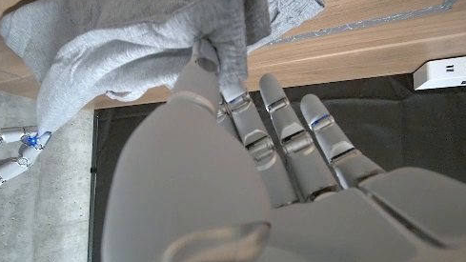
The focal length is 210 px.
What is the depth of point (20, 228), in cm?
84.6
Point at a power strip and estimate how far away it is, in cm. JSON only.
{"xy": [464, 69], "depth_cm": 47.8}
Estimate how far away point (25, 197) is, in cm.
86.2
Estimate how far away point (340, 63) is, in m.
0.532
